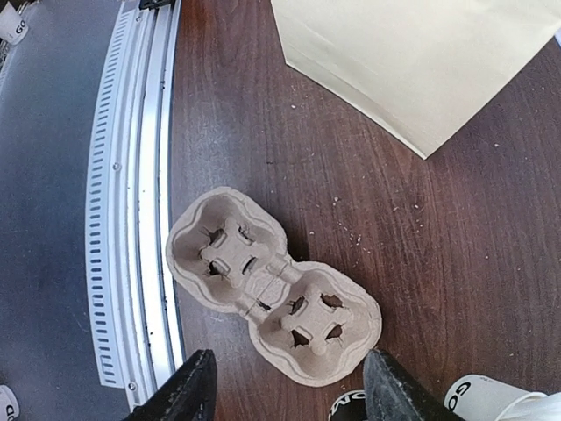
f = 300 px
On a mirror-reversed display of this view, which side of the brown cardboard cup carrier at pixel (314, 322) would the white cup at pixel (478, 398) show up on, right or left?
left
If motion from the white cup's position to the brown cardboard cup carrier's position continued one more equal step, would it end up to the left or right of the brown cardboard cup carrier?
left
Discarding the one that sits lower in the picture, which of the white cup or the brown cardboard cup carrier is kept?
the brown cardboard cup carrier
